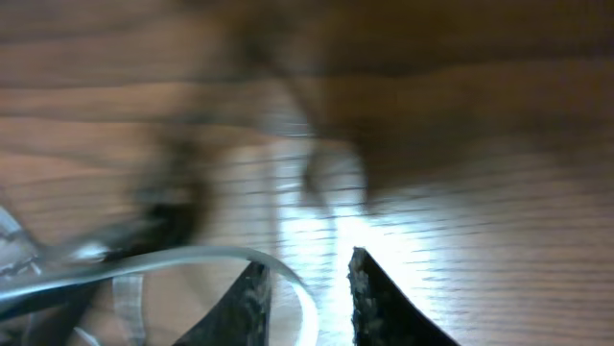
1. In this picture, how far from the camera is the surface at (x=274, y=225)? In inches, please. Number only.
4.9
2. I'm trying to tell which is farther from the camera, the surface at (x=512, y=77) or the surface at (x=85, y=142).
surface at (x=85, y=142)
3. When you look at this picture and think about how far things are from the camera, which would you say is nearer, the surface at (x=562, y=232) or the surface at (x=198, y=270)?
surface at (x=562, y=232)
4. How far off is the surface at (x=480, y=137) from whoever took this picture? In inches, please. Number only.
3.7
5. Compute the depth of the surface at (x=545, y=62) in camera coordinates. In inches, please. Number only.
3.3
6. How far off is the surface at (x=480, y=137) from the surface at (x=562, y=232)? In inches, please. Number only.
1.6
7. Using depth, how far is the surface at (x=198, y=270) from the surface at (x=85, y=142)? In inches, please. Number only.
2.9
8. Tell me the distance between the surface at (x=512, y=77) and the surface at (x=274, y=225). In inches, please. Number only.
3.7
